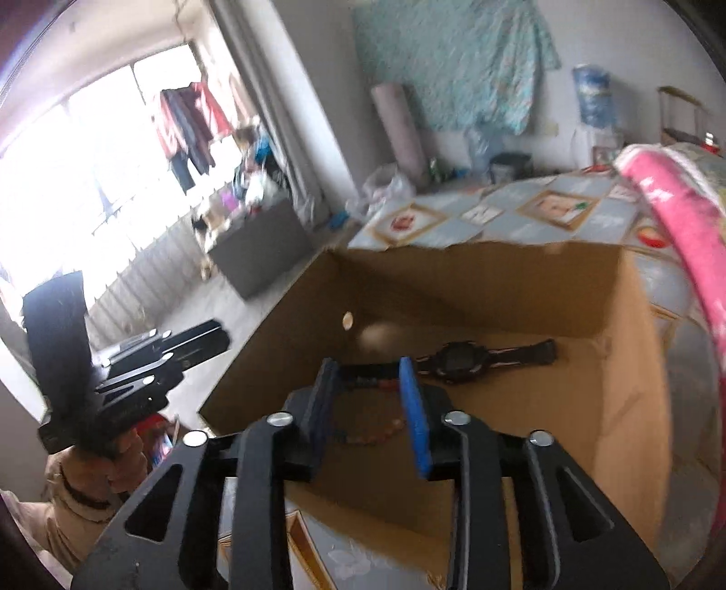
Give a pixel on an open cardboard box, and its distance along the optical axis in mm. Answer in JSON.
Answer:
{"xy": [490, 291], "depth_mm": 247}

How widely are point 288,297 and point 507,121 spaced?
6.068 ft

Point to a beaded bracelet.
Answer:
(377, 431)

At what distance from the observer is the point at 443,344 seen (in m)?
0.290

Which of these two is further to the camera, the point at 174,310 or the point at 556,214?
the point at 174,310

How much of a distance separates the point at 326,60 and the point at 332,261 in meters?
1.769

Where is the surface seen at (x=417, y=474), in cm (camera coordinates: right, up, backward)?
(4.0, -15.1, -20.5)

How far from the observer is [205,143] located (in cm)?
149.9

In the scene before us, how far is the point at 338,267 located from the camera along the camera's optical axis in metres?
0.310

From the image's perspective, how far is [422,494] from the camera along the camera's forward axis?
189 millimetres

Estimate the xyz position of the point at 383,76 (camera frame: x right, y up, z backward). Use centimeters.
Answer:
(8.0, 154.3, -148.1)

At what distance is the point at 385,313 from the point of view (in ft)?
1.086

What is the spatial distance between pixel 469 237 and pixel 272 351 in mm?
347

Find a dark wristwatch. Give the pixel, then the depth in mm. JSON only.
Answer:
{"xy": [458, 361], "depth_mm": 245}

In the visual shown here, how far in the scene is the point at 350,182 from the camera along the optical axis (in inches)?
64.90

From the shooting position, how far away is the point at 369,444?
0.794 ft

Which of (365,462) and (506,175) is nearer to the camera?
(365,462)

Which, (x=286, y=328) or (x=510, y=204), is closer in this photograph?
(x=286, y=328)

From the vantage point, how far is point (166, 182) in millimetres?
1725

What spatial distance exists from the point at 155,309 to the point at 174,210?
85.7cm
